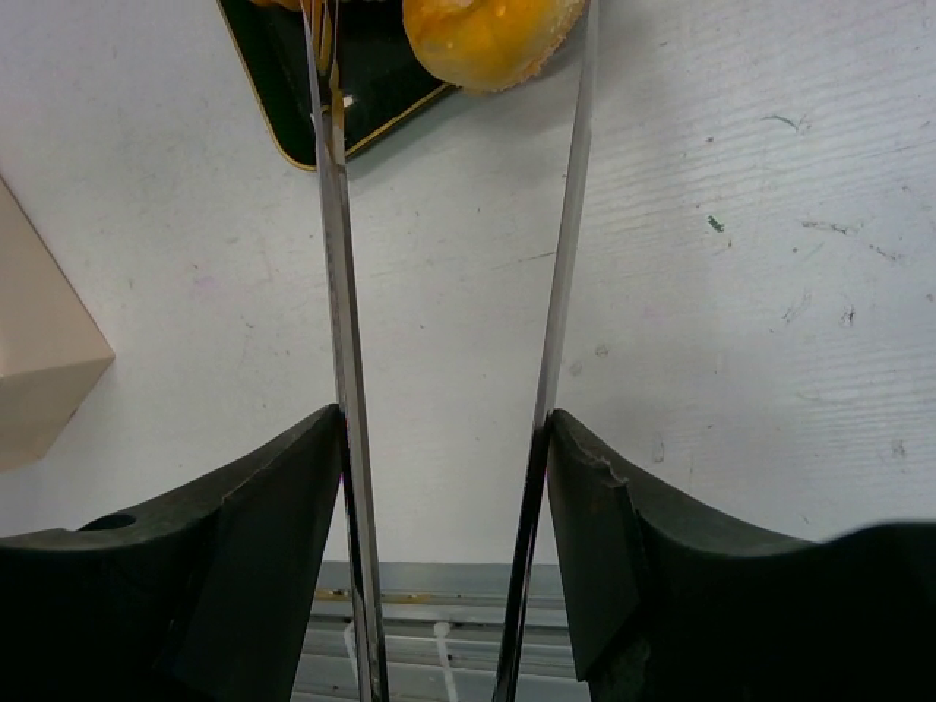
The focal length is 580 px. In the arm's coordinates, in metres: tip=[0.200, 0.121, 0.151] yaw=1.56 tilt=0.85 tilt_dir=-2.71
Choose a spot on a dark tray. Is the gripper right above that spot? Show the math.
Dark tray: pixel (388, 87)
Where the gripper would land: (585, 358)
Gap right in the image ≈ -0.102 m
Gap up in the image ≈ 0.134 m
Image right, in the arm's axes = (cos(yaw), sin(yaw)) = (cos(1.56), sin(1.56)) = (0.011, 1.000)
Image up, in the arm's axes = (-sin(yaw), cos(yaw)) = (-1.000, 0.011)
Move = gap right × image right + gap up × image up = -0.102 × (0.011, 1.000) + 0.134 × (-1.000, 0.011) = (-0.135, -0.101) m
Goal = tip + move = (0.200, 0.121) + (-0.135, -0.101) = (0.065, 0.020) m
Length of the move = √((-0.135)² + (-0.101)²) = 0.169 m
Lined up (within 0.02 m)? 0.169 ≥ 0.02, so no
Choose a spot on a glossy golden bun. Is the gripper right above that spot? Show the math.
Glossy golden bun: pixel (478, 44)
Where the gripper would land: (585, 358)
Gap right in the image ≈ -0.020 m
Gap up in the image ≈ 0.118 m
Image right, in the arm's axes = (cos(yaw), sin(yaw)) = (cos(1.56), sin(1.56)) = (0.011, 1.000)
Image up, in the arm's axes = (-sin(yaw), cos(yaw)) = (-1.000, 0.011)
Move = gap right × image right + gap up × image up = -0.020 × (0.011, 1.000) + 0.118 × (-1.000, 0.011) = (-0.118, -0.019) m
Goal = tip + move = (0.200, 0.121) + (-0.118, -0.019) = (0.082, 0.102) m
Length of the move = √((-0.118)² + (-0.019)²) = 0.120 m
Lined up (within 0.02 m)? 0.120 ≥ 0.02, so no
